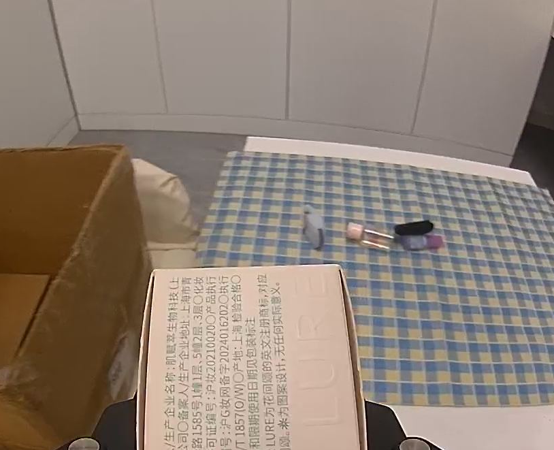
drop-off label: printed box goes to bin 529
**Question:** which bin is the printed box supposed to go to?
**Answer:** bin 529

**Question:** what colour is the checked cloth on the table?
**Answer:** blue and yellow

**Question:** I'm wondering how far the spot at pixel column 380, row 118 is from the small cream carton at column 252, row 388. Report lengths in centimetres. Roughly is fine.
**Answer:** Approx. 153 centimetres

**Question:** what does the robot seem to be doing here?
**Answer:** it seems to be picking up and moving a small printed box.

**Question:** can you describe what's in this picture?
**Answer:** a gripper holds a pale printed box up close, with a cardboard box on the left and a few small items on a checked tablecloth behind it.

